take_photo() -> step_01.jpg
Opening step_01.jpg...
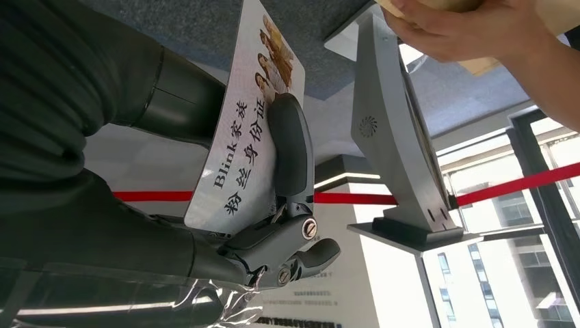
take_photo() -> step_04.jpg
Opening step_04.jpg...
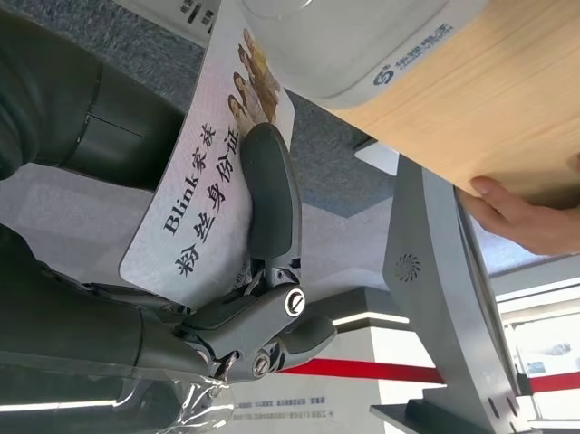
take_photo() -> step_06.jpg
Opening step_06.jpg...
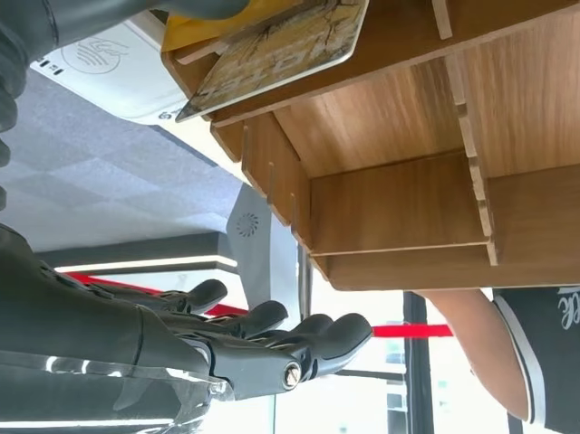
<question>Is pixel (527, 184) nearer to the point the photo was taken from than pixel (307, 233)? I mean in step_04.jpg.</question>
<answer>Yes.</answer>
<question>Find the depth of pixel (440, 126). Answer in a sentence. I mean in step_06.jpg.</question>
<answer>Seen from the camera, pixel (440, 126) lies at a depth of 21 centimetres.</answer>
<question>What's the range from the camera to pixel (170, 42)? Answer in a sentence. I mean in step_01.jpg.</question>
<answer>Pixel (170, 42) is at a depth of 134 centimetres.</answer>
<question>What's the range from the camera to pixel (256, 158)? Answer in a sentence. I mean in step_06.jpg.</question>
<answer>The distance from the camera to pixel (256, 158) is 20 centimetres.</answer>
